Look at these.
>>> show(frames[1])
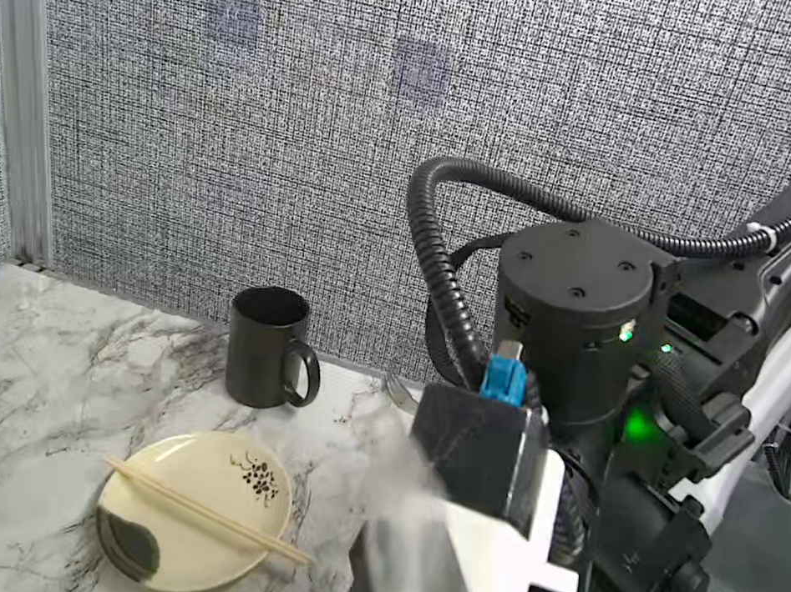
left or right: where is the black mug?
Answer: Left.
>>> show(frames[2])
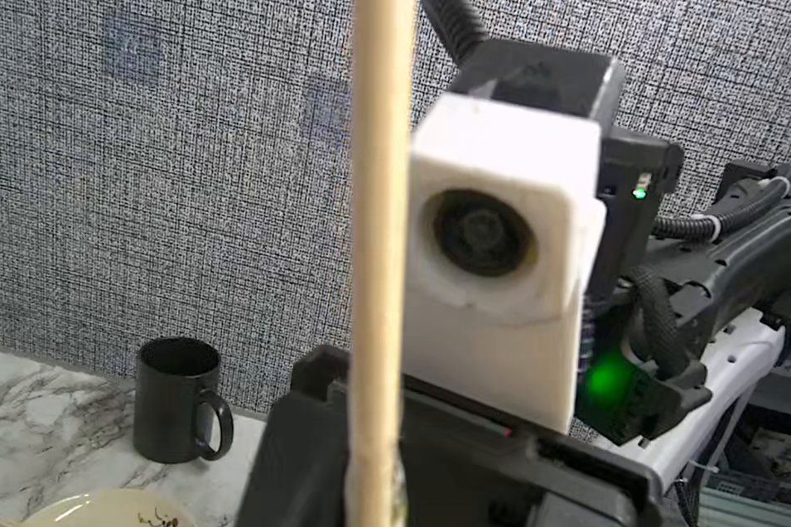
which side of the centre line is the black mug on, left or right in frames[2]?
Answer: Left.
